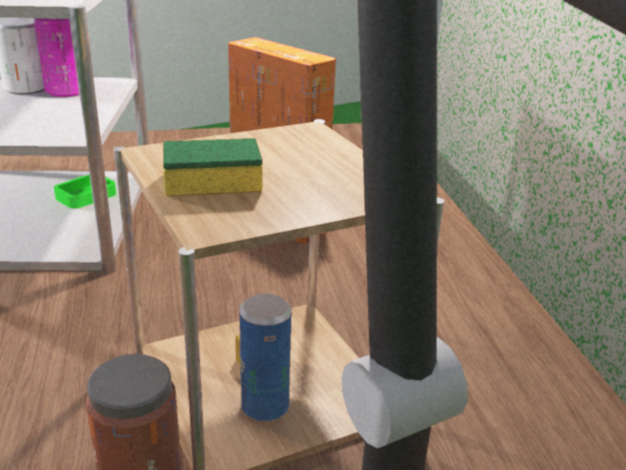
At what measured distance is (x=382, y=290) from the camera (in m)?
0.477

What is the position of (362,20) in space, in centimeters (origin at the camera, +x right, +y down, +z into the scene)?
(3.1, -13.5, 42.7)

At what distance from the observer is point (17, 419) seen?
0.724 m

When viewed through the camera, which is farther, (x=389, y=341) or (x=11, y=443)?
(x=11, y=443)

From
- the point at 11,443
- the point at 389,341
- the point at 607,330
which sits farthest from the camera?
the point at 607,330

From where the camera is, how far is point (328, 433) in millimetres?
714

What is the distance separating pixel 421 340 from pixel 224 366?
1.226 ft

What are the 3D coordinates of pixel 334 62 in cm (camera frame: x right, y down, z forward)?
(3.2, -25.1, 99.0)

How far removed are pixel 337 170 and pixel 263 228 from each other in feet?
0.472

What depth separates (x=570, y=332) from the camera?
109.5 cm

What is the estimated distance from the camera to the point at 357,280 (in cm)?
100.1

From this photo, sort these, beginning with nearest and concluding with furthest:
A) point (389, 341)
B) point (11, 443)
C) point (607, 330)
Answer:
point (389, 341)
point (11, 443)
point (607, 330)

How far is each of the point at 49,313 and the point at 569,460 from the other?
0.657m

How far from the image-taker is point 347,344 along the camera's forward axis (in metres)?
0.849

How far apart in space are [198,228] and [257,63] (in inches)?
21.01

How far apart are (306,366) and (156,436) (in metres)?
0.264

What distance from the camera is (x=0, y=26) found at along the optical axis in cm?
104.4

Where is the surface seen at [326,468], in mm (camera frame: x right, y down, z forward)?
(14, 235, 685)

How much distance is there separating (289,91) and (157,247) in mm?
319

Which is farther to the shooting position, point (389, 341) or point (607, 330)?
point (607, 330)

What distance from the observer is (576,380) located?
0.823 meters

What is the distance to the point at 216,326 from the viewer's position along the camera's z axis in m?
0.870
